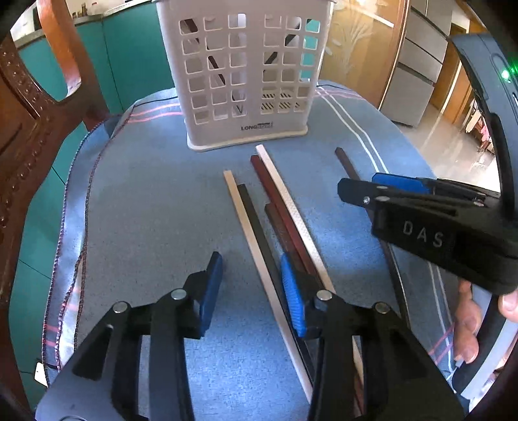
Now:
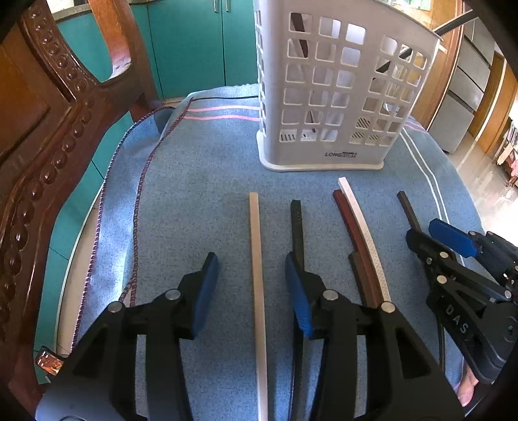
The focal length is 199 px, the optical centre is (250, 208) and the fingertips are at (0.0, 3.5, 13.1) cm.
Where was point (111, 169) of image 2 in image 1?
[71, 172]
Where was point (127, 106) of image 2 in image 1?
[80, 117]
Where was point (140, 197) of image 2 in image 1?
[91, 191]
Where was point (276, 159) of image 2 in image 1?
[198, 140]
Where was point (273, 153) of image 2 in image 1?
[194, 135]
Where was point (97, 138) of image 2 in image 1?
[58, 145]
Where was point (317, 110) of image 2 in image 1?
[220, 91]
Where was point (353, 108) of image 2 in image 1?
[253, 82]
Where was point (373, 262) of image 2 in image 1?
[289, 210]
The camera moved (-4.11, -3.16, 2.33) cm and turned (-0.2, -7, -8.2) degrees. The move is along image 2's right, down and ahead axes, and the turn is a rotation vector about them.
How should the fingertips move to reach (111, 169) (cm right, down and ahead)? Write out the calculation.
In image 1: (71, 172)
Lens distortion: too large to triangulate
Estimated depth ≈ 15.5 cm
Right of the camera ≈ -13.4 cm
Down from the camera ≈ -3.8 cm
From the fingertips = (right, down, depth) - fingertips = (-13.4, -3.8, 15.5) - (0.0, 3.5, 13.1) = (-13.4, -7.3, 2.4) cm
Between the fingers? no
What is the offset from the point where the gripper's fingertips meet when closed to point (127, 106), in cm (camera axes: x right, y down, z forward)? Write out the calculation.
In image 1: (80, 117)
Lens distortion: too large to triangulate
Estimated depth ≈ 14.3 cm
Right of the camera ≈ -11.6 cm
Down from the camera ≈ -9.6 cm
From the fingertips = (right, down, depth) - fingertips = (-11.6, -9.6, 14.3) - (0.0, 3.5, 13.1) = (-11.6, -13.1, 1.2) cm
Between the fingers? no
